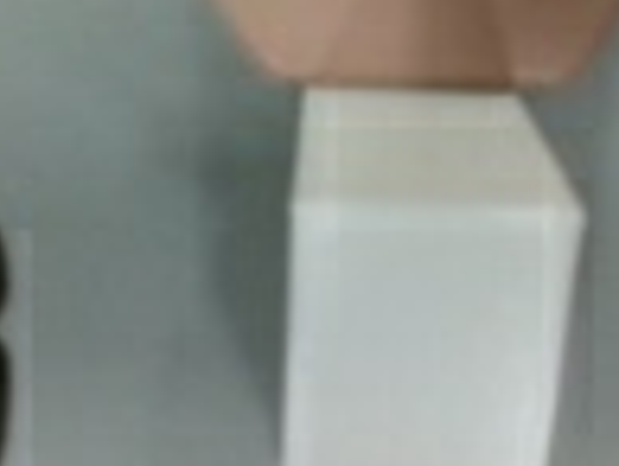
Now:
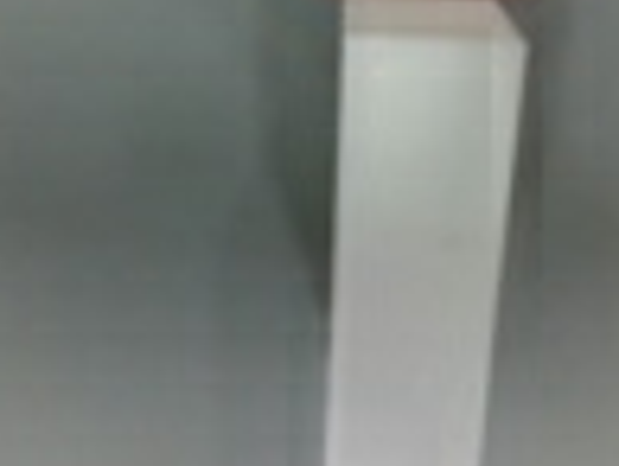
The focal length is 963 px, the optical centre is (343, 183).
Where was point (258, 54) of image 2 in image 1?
[197, 157]
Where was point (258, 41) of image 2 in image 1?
[196, 141]
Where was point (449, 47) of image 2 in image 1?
[459, 223]
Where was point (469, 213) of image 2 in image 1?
[493, 460]
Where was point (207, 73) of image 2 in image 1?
[129, 183]
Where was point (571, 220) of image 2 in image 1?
out of view
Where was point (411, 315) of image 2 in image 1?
out of view
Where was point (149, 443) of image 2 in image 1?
out of view
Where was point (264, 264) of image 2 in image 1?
[216, 422]
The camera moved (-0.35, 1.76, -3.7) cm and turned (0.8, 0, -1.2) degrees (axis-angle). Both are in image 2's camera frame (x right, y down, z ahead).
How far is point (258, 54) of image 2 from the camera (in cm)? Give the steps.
Match in image 1: (197, 157)
Lens distortion: small
Corrected for the turn = (197, 157) rotated by (-0.8, 0, 1.2) degrees = (197, 167)
Shift in y = 167 - 54 = 113 px
Pixels from centre = 167 - 183 = -16 px
Depth = (focal length · move down - pixels from centre · move ahead) / shift = (963 · 1.76 - (-16) · (-3.7)) / 113 = (1694.88 - 59.2) / 113 = 1635.68 / 113 = 14.5 cm
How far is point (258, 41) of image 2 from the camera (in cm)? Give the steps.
Match in image 1: (196, 141)
Lens distortion: small
Corrected for the turn = (196, 141) rotated by (-0.8, 0, 1.2) degrees = (197, 151)
Shift in y = 151 - 41 = 110 px
Pixels from centre = 151 - 183 = -32 px
Depth = (focal length · move down - pixels from centre · move ahead) / shift = (963 · 1.76 - (-32) · (-3.7)) / 110 = (1694.88 - 118.4) / 110 = 1576.48 / 110 = 14.3 cm
